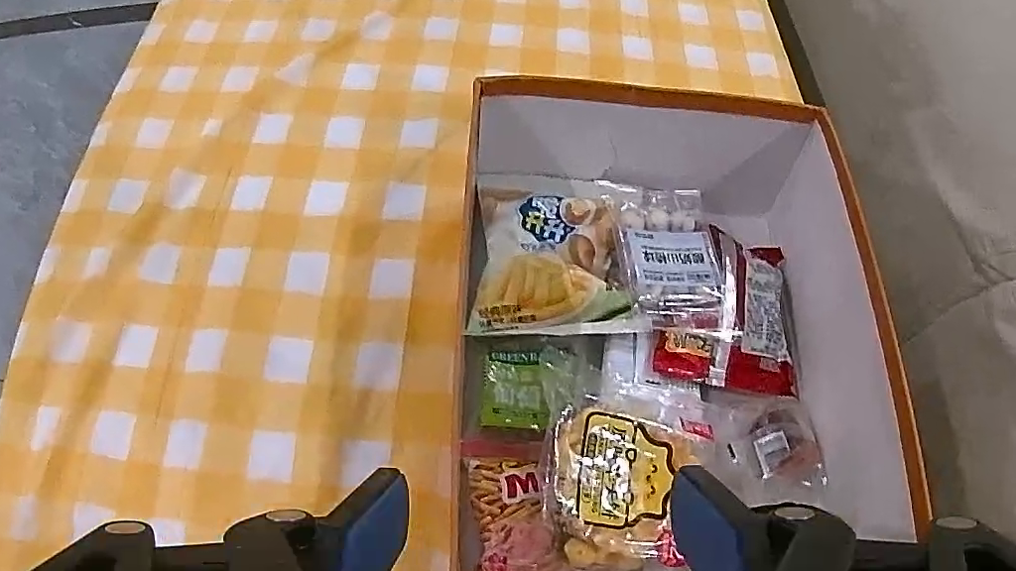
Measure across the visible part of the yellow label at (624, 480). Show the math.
True size ≈ 5.4 cm
Opposite edges: (618, 528), (633, 418)
Size in the image = sqrt((633 - 618)^2 + (528 - 418)^2) = 111 px
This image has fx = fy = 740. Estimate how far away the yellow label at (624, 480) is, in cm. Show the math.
Depth = focal length * true size / size in the image = 740 * 5.4 / 111 = 36.0 cm
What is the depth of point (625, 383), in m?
0.403
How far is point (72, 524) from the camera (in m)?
0.351
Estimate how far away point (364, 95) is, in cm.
53.1
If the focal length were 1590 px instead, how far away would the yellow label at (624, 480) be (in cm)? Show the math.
Depth = focal length * true size / size in the image = 1590 * 5.4 / 111 = 77.4 cm
